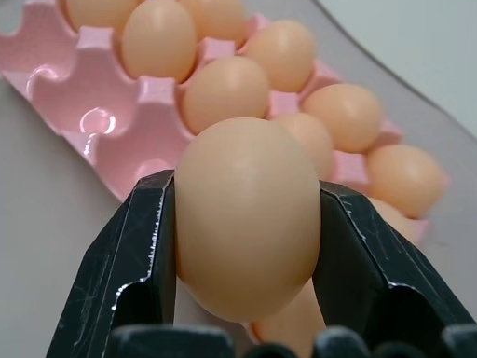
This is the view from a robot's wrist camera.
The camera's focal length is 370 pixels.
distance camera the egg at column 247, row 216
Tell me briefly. It's 0.079 meters away.
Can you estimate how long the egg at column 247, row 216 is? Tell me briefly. around 0.050 meters
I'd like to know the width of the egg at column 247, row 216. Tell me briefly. I'd say 0.033 meters.
